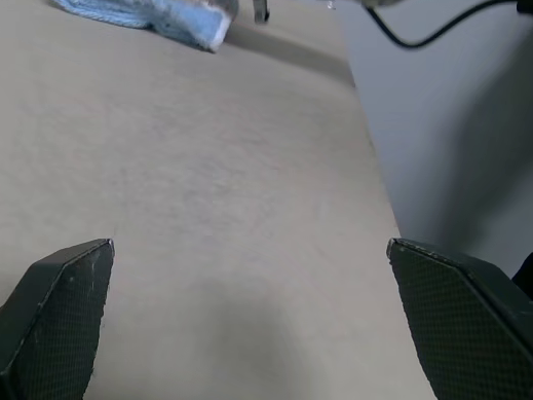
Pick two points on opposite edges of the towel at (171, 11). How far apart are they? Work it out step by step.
Actual size ≈ 14.5 cm
Endpoints: (70, 11), (236, 11)
Size in pixels = 236 − 70 = 166 px
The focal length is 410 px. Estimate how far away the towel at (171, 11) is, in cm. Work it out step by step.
Depth = focal length × actual size ÷ size in pixels = 410 × 14.5 ÷ 166 = 35.8 cm
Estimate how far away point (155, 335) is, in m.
0.128
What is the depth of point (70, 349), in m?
0.074
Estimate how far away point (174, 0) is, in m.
0.334
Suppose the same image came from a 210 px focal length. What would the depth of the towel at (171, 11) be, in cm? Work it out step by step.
Depth = focal length × actual size ÷ size in pixels = 210 × 14.5 ÷ 166 = 18.3 cm
